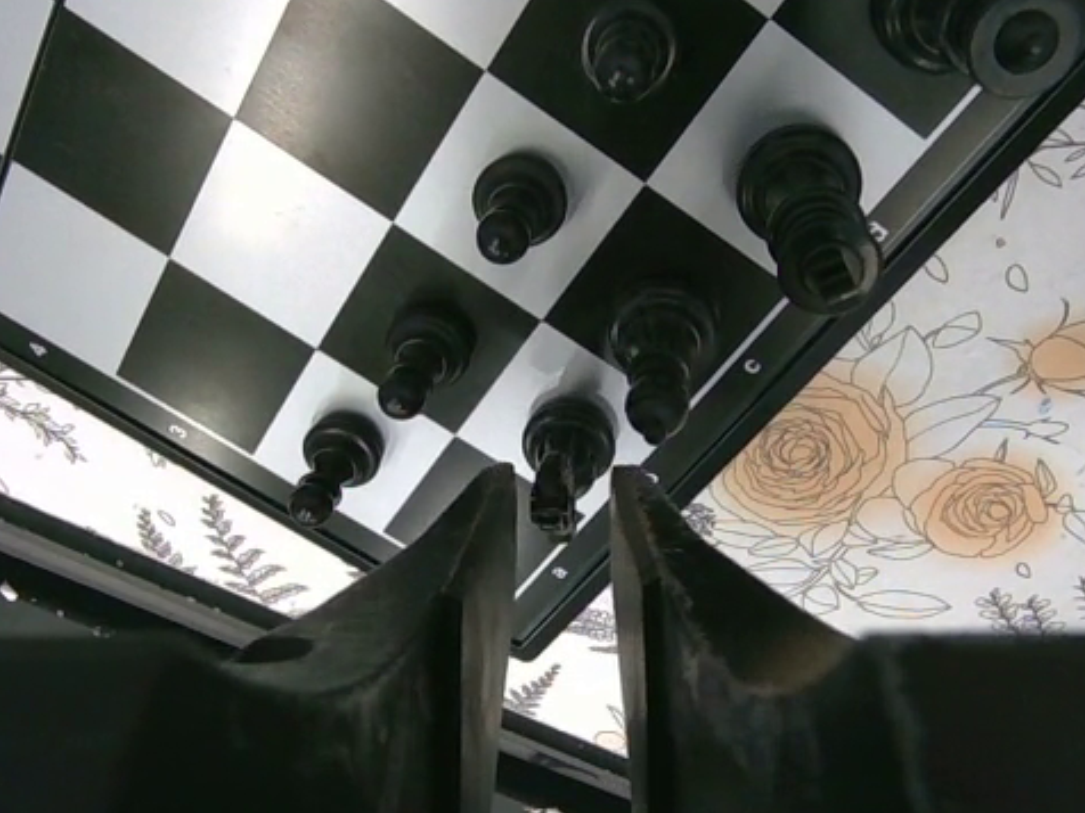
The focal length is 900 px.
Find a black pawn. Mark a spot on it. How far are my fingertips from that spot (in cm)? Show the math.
Where the fingertips would meet: pixel (556, 492), depth ≈ 14.9 cm
Black pawn: pixel (564, 440), depth ≈ 16.5 cm
Ahead = object depth - fingertip depth = 16.5 - 14.9 = 1.6 cm
Right of the fingertips ≈ 0.1 cm
Down from the fingertips ≈ -0.8 cm
Total distance = √(ahead² + right² + down²) = √(1.6² + 0.1² + (-0.8)²) = 1.8 cm
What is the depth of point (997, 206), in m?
0.161
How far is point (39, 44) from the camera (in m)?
0.148
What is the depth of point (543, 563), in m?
0.191
